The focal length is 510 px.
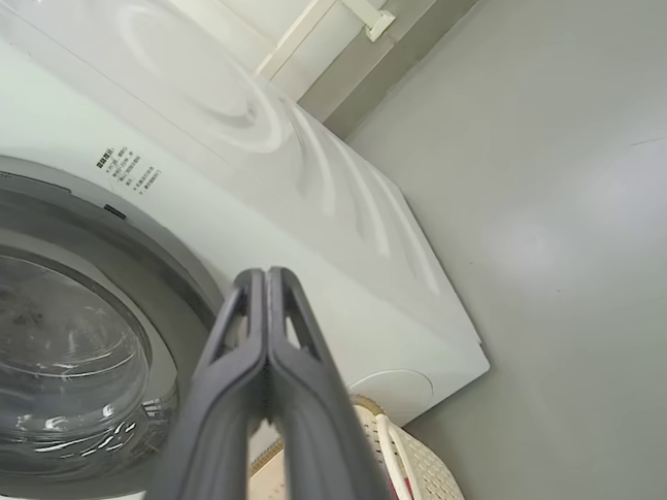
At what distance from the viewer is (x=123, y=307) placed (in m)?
0.440

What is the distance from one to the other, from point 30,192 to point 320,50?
97.3 centimetres

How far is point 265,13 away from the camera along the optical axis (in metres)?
1.166

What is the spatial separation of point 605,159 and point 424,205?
29.0 centimetres

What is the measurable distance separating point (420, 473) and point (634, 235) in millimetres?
342

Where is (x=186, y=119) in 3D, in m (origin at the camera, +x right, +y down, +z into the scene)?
(-0.132, -0.117, 0.431)

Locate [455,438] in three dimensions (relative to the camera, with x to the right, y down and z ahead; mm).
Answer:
(135, 215, 631)

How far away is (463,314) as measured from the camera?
620 mm

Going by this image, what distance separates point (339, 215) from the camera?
21.64 inches

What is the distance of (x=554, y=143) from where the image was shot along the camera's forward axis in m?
0.752

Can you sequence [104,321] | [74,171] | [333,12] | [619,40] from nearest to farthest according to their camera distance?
1. [74,171]
2. [104,321]
3. [619,40]
4. [333,12]

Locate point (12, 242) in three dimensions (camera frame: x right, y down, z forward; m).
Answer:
(-0.265, -0.004, 0.381)

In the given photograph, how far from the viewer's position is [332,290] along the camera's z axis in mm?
491

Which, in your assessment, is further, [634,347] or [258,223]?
[634,347]

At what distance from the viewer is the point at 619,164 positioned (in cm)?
64.9

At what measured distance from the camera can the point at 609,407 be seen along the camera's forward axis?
52.2 centimetres

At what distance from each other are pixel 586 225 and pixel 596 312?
11.5cm

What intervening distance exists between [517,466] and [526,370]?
10.1cm

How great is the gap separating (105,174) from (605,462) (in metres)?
0.503

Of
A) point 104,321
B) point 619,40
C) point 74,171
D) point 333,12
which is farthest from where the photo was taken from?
point 333,12

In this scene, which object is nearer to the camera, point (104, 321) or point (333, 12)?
point (104, 321)

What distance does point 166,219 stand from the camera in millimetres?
422

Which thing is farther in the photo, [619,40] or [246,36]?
[246,36]
